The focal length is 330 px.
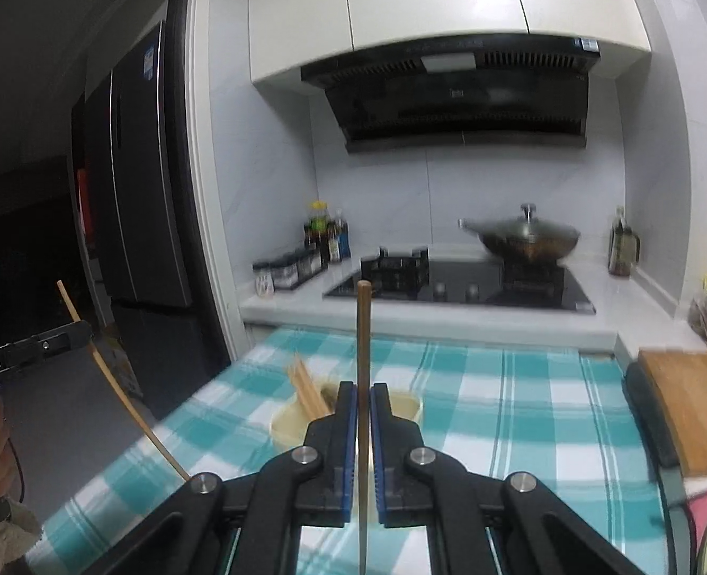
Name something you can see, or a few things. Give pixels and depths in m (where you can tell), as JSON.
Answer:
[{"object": "lidded wok", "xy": [525, 240], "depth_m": 0.733}, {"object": "black hob", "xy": [462, 286]}, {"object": "cream utensil holder", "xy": [287, 423], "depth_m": 0.375}, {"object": "wooden cutting board", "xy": [701, 404]}, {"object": "dark fridge", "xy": [138, 213], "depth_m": 0.985}]

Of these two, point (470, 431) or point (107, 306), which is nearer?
point (470, 431)

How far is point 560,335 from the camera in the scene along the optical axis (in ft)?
1.952

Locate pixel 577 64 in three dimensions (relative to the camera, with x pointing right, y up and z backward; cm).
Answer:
(62.8, 65.0, -59.5)

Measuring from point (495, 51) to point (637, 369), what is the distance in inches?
32.37

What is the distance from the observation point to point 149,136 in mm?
839

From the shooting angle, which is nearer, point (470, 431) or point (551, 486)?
point (551, 486)

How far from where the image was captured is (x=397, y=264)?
1.016 meters

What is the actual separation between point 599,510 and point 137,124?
150.1 centimetres

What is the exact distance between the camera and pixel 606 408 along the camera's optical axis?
0.412 metres

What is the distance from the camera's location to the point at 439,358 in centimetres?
66.1

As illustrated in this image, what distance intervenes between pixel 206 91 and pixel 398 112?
24.29 inches

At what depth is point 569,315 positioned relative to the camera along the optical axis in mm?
646

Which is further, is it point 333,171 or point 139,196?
point 333,171

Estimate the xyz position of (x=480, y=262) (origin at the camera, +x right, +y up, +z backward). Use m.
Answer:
(0.454, 0.094, -1.103)

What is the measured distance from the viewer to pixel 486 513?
0.059 meters

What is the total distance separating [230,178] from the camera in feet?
2.941

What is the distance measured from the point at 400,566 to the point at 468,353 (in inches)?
18.81
